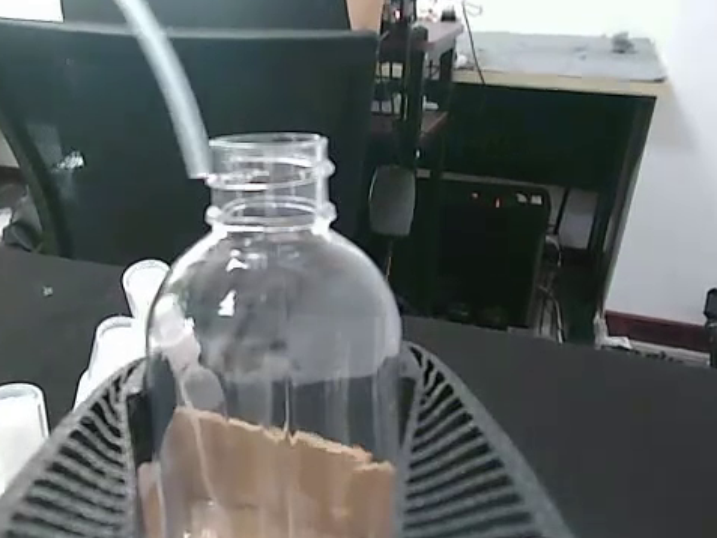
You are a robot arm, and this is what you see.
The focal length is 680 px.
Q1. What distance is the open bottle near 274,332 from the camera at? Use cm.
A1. 10.9cm

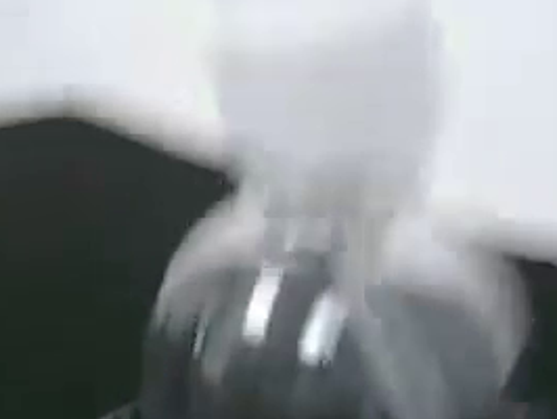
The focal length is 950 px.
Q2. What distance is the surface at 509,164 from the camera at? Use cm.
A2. 38.1cm

